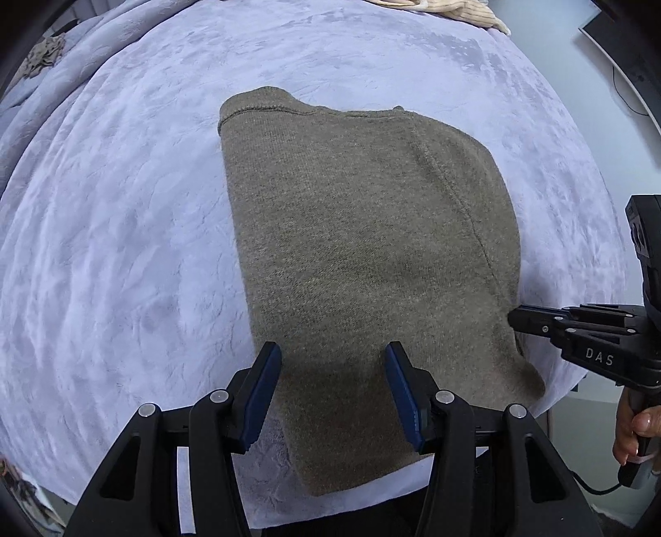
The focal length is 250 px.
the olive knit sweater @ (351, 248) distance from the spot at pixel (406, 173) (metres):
0.07
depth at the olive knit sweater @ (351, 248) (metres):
0.14
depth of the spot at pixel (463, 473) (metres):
0.04
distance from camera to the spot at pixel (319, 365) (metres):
0.13
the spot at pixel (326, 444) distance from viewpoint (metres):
0.12
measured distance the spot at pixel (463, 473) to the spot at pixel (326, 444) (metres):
0.10
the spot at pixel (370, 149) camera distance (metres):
0.16
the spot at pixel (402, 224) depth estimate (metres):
0.15
